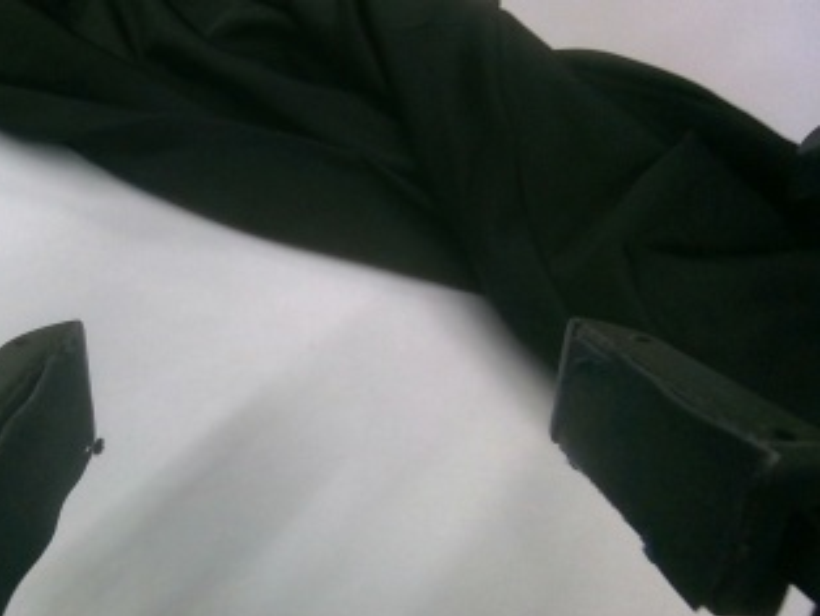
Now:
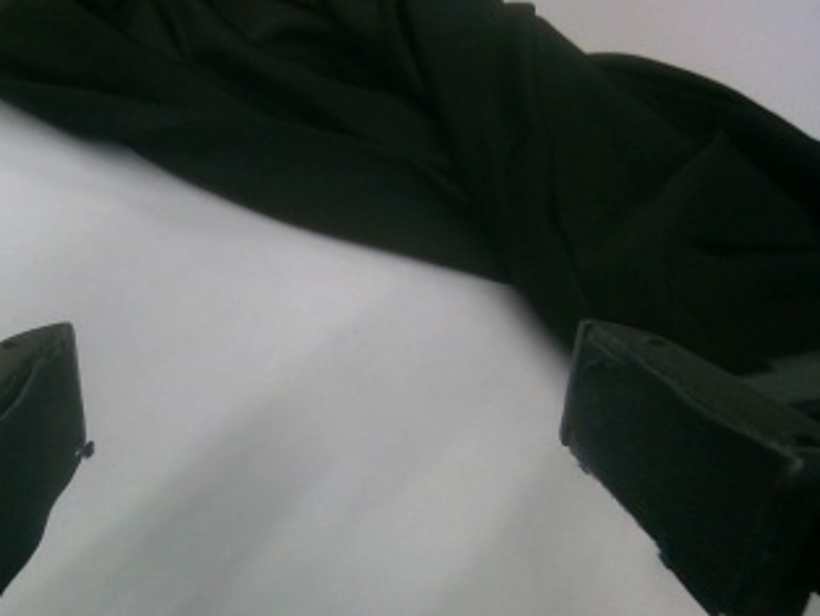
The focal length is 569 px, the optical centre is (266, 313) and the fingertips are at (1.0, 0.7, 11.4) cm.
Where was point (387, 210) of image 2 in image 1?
[349, 215]
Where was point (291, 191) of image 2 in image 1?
[245, 196]
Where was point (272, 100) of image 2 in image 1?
[228, 99]
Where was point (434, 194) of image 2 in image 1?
[398, 198]
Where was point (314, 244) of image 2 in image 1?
[271, 252]
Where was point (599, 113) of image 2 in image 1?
[567, 112]
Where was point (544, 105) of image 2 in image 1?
[510, 104]
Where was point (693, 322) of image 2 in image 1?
[671, 327]
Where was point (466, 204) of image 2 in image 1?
[431, 209]
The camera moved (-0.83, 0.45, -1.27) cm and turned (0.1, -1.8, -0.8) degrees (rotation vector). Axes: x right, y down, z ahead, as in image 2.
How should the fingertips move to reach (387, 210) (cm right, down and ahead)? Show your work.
In image 1: (349, 215)
Lens distortion: small
With the camera's turn undone = (349, 215) rotated by (-0.1, 1.8, 0.8) degrees = (369, 217)
Disparity in x = 369 - 387 = -18 px
Pixels from centre = 369 - 266 = 103 px
Depth = (focal length * move right - pixels from centre * move ahead) / disparity = (569 * (-0.83) - 103 * (-1.27)) / (-18) = (-472.27 - (-130.81)) / (-18) = -341.46 / (-18) = 19.0 cm
Right of the camera = (x - centre x) * depth / focal length = (387 - 266) * 19.0 / 569 = 4.0 cm
Down from the camera = (y - centre y) * depth / focal length = (210 - 313) * 19.0 / 569 = -3.4 cm
From the fingertips = (right, down, depth) - fingertips = (4.0, -3.4, 19.0) - (1.0, 0.7, 11.4) = (3.0, -4.1, 7.6) cm
Is that point where the fingertips would close? no
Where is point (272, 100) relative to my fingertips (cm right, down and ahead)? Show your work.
In image 1: (228, 99)
Lens distortion: small
With the camera's turn undone = (228, 99) rotated by (-0.1, 1.8, 0.8) degrees = (249, 100)
Disparity in x = 249 - 272 = -23 px
Pixels from centre = 249 - 266 = -17 px
Depth = (focal length * move right - pixels from centre * move ahead) / disparity = (569 * (-0.83) - (-17) * (-1.27)) / (-23) = (-472.27 - 21.59) / (-23) = -493.86 / (-23) = 21.5 cm
Right of the camera = (x - centre x) * depth / focal length = (272 - 266) * 21.5 / 569 = 0.2 cm
Down from the camera = (y - centre y) * depth / focal length = (100 - 313) * 21.5 / 569 = -8.0 cm
From the fingertips = (right, down, depth) - fingertips = (0.2, -8.0, 21.5) - (1.0, 0.7, 11.4) = (-0.8, -8.7, 10.1) cm
Is that point where the fingertips would close? no
